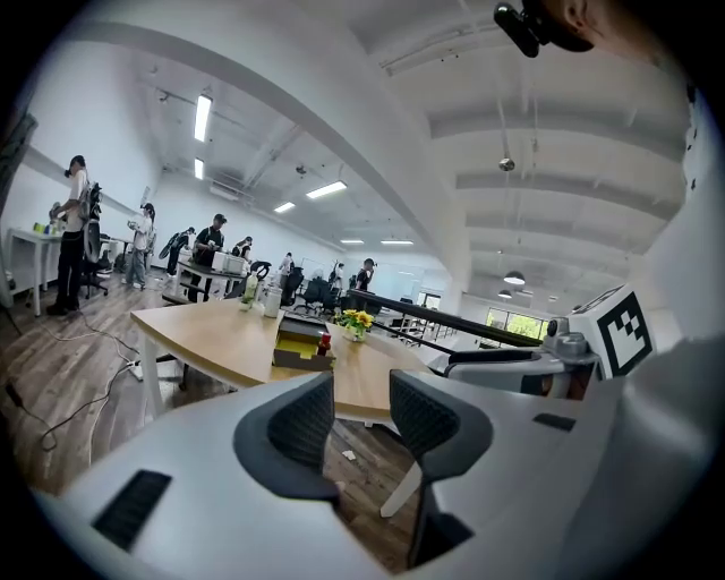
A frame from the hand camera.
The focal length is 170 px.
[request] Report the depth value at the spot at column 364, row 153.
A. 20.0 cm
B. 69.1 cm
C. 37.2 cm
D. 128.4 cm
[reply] D
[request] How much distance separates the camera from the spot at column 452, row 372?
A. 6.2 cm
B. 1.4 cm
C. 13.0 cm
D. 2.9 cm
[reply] C
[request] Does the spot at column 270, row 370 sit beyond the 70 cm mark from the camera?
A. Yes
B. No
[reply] B
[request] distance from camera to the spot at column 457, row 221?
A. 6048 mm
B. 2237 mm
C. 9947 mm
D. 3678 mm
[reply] D
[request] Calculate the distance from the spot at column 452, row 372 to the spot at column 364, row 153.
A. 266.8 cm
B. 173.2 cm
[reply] B
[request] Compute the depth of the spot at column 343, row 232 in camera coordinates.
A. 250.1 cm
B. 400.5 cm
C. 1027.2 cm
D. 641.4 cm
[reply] D
